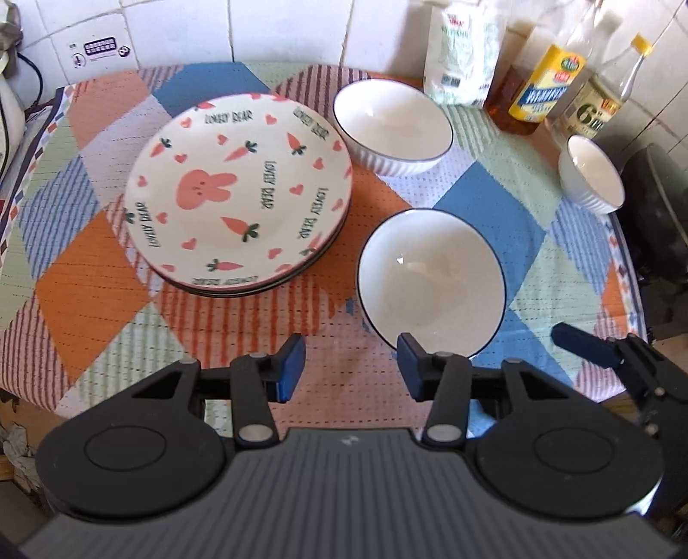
lens-to-white packet at (465, 56) distance ... 0.31 m
deeper object, the yellow label at (546, 82) vs the patchwork cloth at (99, 275) ... The yellow label
which farther the white ribbed bowl at (394, 129) or the point at (215, 320) ... The white ribbed bowl at (394, 129)
camera depth of the point at (328, 360) ... 0.25 m
